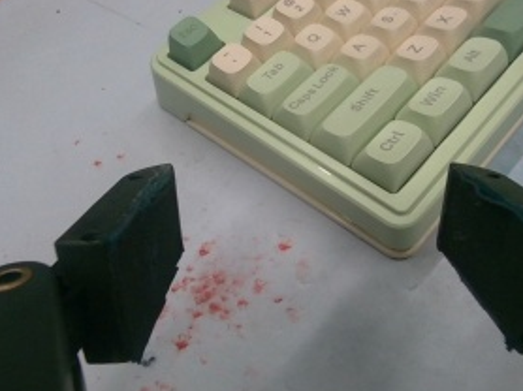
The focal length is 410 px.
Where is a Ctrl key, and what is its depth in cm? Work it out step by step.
Pixel: (399, 149)
Edge pixels: (372, 179), (417, 128)
Apparent size = √((417 − 372)² + (179 − 128)²) = 68 px
Real size ≈ 2.2 cm
Depth = focal length × real size / apparent size = 410 × 2.2 / 68 = 13.3 cm
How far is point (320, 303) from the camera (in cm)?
14.0
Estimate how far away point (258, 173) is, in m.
0.175
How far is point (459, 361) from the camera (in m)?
0.121
